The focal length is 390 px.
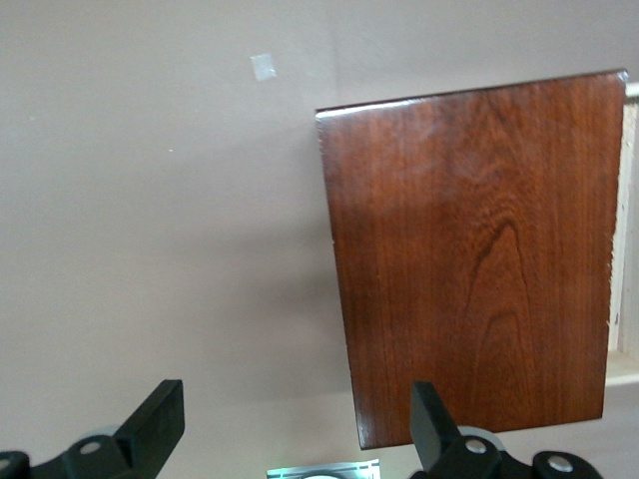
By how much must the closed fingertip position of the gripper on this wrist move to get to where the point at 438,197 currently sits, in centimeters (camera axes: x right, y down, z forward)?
(11.1, -10.3, 17.2)

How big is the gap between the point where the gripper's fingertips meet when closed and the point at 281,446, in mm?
567

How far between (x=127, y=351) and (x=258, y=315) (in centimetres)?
21.7

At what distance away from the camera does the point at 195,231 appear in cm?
55.6

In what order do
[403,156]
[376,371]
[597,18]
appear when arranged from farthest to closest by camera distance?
[597,18]
[376,371]
[403,156]

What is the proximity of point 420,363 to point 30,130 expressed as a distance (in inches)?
22.70

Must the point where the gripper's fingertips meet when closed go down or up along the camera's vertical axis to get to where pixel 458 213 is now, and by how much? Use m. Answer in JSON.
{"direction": "up", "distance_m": 0.089}

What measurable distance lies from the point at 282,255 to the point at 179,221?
15.5 cm

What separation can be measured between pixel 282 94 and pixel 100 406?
1.873 feet

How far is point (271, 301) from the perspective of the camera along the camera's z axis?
0.585 meters

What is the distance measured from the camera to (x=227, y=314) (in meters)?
0.590

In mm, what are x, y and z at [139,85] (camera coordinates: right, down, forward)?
(-241, -208, 504)

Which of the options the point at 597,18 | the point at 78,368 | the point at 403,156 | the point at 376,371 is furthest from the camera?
the point at 78,368

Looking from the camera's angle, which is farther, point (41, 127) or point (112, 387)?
point (112, 387)

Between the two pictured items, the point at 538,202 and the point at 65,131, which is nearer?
the point at 538,202

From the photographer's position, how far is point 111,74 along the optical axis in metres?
0.500

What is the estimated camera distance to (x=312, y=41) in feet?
1.623

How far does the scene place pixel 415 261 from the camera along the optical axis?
35.2cm

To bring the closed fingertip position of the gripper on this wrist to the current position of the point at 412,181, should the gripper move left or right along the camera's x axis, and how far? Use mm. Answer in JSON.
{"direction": "right", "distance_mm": 88}

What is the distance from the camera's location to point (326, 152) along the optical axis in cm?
32.6

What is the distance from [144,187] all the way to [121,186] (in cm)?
3.2

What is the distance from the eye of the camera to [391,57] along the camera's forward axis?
501mm

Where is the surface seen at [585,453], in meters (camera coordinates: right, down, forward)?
(0.458, 0.365, 0.668)

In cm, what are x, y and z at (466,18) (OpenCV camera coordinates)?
(18.4, -28.9, 49.1)

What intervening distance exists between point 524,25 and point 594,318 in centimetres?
37.5

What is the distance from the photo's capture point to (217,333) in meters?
0.598
